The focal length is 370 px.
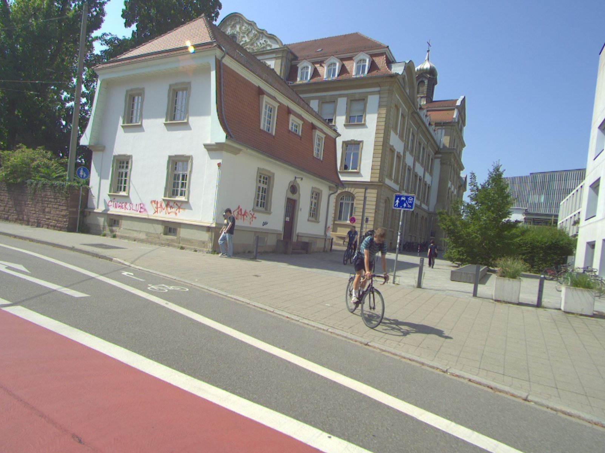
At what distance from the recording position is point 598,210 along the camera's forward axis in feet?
69.1

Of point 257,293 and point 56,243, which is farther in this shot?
point 56,243

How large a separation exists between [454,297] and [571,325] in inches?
106

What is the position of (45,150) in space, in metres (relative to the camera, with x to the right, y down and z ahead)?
(-15.87, -4.55, 22.71)

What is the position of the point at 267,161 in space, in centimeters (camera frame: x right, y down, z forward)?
(-164, -292, 1733)

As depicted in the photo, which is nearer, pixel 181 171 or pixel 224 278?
pixel 224 278

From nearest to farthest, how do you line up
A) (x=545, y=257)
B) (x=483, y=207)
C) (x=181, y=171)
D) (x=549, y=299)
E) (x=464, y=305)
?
(x=464, y=305)
(x=549, y=299)
(x=181, y=171)
(x=483, y=207)
(x=545, y=257)

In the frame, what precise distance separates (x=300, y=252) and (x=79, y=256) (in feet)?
34.9

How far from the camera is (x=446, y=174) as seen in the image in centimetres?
5605

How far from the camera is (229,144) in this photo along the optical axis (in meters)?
14.6

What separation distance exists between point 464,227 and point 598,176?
7.53m

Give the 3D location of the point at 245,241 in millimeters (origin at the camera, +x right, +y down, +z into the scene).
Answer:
(-2538, 648, 16626)

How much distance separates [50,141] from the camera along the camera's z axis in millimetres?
25523

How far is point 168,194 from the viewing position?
16.3 metres

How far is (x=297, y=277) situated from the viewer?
36.8 ft

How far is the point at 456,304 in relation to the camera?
930cm

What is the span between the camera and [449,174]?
56.2 metres

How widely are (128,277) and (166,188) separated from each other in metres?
8.19

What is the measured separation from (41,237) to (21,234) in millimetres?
1268

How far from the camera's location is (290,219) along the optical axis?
67.2ft

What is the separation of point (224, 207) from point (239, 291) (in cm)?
723

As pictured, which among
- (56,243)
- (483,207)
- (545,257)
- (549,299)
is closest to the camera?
(549,299)

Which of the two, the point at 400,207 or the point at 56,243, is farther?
the point at 56,243
